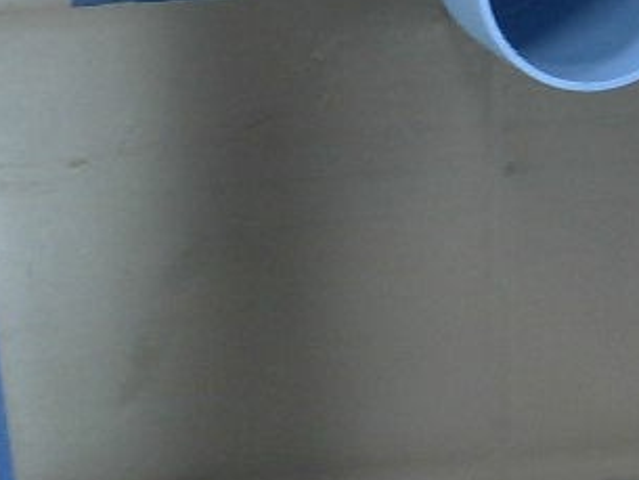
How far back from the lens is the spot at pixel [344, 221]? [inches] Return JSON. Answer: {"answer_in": 17}
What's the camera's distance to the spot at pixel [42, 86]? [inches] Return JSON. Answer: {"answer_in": 16}
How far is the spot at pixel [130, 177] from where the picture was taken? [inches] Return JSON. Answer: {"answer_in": 17}
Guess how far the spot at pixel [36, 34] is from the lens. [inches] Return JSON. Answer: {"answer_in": 16}
